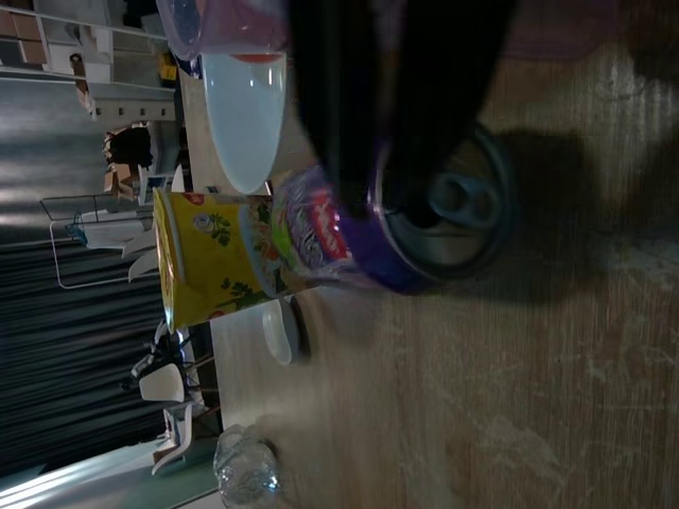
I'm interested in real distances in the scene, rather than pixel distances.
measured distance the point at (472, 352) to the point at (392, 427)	0.09 metres
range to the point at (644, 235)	0.11 metres
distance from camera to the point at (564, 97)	0.12 metres
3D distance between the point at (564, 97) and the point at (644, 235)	0.05 metres
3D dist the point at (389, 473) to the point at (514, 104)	0.21 metres
